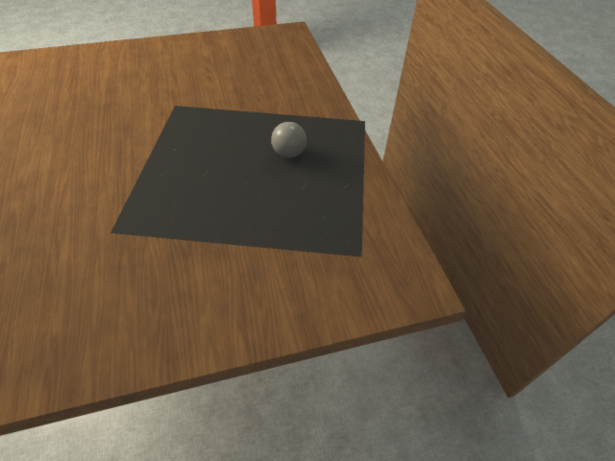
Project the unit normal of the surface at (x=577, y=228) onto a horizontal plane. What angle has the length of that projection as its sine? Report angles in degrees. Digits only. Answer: 90
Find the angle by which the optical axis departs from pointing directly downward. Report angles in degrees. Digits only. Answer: 39
